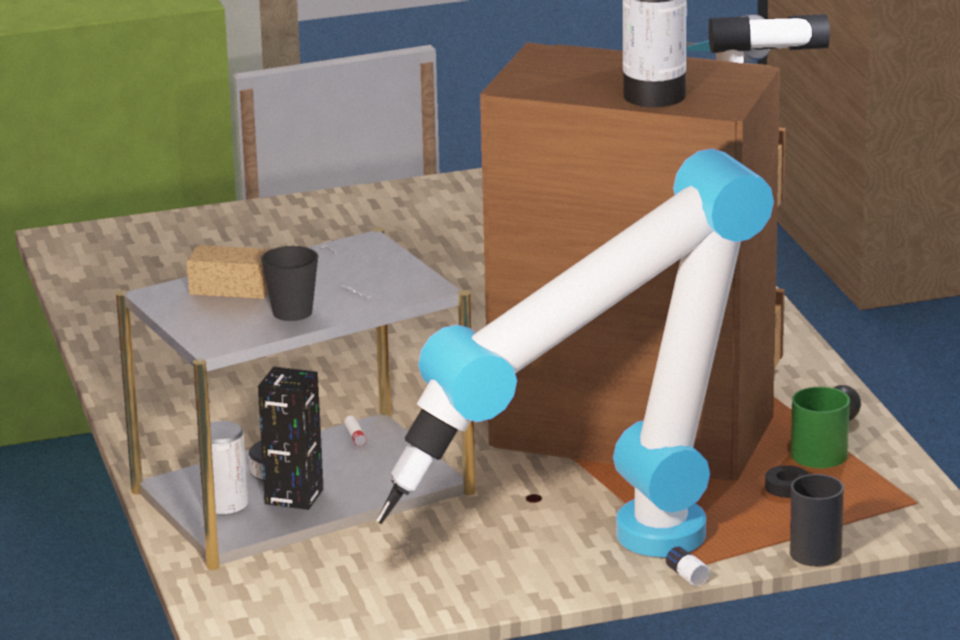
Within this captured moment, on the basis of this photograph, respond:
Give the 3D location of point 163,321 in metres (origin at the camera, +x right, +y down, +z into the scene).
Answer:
(-0.441, 0.002, 4.538)

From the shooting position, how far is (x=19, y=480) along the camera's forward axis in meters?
6.77

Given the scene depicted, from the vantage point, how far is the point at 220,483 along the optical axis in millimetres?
4632

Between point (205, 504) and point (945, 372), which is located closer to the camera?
point (205, 504)

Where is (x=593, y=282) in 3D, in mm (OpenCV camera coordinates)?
(152, -50, 4364)

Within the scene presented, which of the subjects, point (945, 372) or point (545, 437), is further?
point (945, 372)

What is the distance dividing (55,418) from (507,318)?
2719 millimetres

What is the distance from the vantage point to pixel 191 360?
4448 mm

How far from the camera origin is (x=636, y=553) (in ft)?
14.99

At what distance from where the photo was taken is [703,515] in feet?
15.04

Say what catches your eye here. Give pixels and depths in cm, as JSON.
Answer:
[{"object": "box", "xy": [290, 437], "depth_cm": 462.2}, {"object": "can", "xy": [228, 467], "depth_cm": 462.3}]

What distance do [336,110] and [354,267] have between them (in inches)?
76.14

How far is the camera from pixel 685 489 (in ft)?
14.84

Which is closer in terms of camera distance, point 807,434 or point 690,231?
point 690,231

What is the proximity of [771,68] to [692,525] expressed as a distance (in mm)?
672

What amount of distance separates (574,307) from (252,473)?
2.137 feet

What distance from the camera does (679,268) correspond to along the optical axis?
14.622ft

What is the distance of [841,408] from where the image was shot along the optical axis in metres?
4.75
